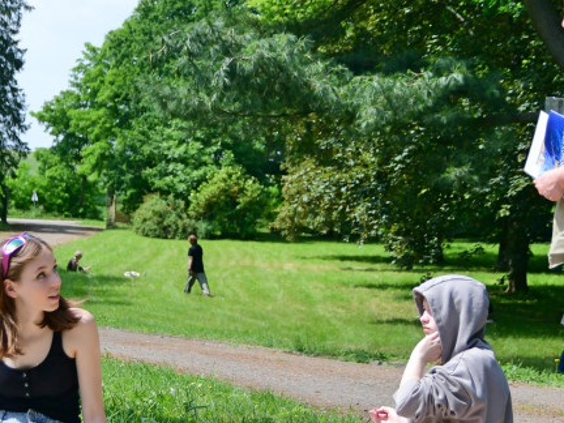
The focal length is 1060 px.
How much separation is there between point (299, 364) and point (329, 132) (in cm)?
414

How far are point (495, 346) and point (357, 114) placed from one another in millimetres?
7894

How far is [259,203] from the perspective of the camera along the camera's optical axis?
59.4 meters

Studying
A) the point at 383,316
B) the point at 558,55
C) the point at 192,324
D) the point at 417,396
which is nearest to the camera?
the point at 417,396

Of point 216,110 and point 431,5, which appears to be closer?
point 216,110

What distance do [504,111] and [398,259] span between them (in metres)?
19.6

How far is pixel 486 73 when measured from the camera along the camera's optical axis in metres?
16.1

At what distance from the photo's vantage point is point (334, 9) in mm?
18410

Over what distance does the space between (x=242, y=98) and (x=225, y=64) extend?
0.67 m

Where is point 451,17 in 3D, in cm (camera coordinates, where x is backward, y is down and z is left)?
(-2392, -425, -368)

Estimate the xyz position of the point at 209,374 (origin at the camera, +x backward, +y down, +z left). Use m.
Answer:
(-12.85, 1.99, 0.89)

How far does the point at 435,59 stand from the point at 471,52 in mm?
4605

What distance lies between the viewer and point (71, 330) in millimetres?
5126

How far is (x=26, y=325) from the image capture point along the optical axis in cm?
510

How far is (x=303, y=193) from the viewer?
3844cm

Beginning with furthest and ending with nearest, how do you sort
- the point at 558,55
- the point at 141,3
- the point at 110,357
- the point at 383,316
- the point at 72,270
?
the point at 141,3 > the point at 72,270 > the point at 383,316 > the point at 558,55 > the point at 110,357

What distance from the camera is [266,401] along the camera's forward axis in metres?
9.97

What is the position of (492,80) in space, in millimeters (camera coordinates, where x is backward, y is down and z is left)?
(-15964, -1912, -3066)

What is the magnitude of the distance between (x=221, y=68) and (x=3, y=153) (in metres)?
44.7

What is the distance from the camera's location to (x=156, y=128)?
64162mm

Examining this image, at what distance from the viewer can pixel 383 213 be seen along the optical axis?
35021mm

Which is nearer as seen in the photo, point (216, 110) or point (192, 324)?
point (216, 110)

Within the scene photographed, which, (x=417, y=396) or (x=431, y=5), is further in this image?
(x=431, y=5)
